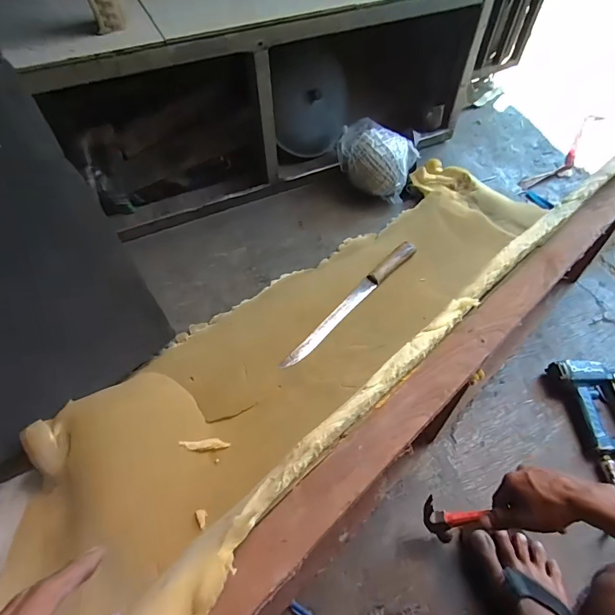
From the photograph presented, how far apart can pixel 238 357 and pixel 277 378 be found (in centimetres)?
9.0

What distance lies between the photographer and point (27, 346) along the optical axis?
62.3 centimetres

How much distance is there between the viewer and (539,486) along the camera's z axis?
0.450 m

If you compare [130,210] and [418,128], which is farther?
[418,128]

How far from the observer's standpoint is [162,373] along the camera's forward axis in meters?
0.721

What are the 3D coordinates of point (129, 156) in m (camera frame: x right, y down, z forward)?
(-0.422, -0.358, 0.948)

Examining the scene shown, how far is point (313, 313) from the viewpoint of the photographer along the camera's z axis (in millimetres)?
856

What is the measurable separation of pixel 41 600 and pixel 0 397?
0.467 m

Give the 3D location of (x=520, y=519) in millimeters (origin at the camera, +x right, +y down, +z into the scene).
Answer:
(266, 266, 471)

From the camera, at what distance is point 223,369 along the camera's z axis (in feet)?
2.434

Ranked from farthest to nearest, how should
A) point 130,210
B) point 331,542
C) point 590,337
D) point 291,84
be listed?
point 130,210 → point 291,84 → point 590,337 → point 331,542

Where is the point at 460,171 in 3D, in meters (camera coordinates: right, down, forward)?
(0.393, -0.348, 0.994)

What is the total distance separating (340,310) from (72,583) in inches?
24.57

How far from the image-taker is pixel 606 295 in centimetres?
84.4

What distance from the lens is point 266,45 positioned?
0.811 metres

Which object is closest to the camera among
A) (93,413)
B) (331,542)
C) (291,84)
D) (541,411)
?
(331,542)

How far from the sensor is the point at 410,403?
39.3cm

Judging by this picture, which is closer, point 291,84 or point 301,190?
point 291,84

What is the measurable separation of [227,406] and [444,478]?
39.7 centimetres

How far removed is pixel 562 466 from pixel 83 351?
852 mm

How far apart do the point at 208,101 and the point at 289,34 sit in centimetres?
25.1

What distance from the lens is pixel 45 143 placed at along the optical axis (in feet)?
1.915

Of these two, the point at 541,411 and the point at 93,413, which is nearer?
the point at 93,413
